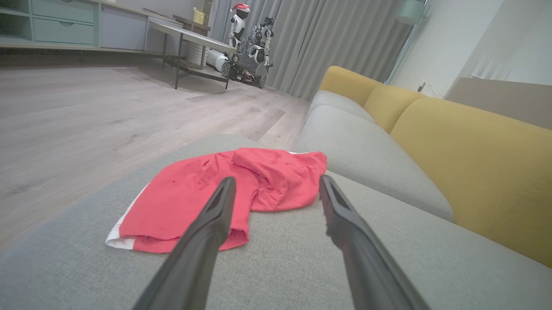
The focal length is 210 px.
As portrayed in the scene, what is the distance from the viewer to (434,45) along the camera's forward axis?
2.172 metres

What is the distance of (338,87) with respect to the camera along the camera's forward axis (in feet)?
9.188

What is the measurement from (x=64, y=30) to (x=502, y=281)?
237.5 cm

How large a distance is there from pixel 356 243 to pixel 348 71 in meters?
3.127

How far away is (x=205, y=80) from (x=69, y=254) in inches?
105.22

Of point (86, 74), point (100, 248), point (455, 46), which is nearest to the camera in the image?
point (100, 248)

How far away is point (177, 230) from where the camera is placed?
23.5 cm

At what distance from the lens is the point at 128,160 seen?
865mm

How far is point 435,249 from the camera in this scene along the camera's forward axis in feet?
1.164

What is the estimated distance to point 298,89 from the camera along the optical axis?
3720 millimetres

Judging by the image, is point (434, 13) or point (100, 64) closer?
point (100, 64)

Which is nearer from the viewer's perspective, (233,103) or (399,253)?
(399,253)

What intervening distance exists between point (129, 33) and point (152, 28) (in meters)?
0.289

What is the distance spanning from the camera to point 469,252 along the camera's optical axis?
0.385m

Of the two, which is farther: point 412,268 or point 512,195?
point 512,195

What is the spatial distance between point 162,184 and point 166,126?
1.083 meters

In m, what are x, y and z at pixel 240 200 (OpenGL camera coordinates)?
(-0.050, -0.051, -0.297)

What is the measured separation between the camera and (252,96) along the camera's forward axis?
2626 mm

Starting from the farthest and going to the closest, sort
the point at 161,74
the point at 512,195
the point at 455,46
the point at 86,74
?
the point at 161,74 > the point at 455,46 > the point at 86,74 > the point at 512,195

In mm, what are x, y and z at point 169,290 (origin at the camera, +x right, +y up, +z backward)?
(-29, -34, -55)

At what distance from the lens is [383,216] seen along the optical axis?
39.5 centimetres

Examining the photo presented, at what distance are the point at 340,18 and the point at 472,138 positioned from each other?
3247 millimetres

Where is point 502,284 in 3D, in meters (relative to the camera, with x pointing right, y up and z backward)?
(0.377, -0.201, -0.328)
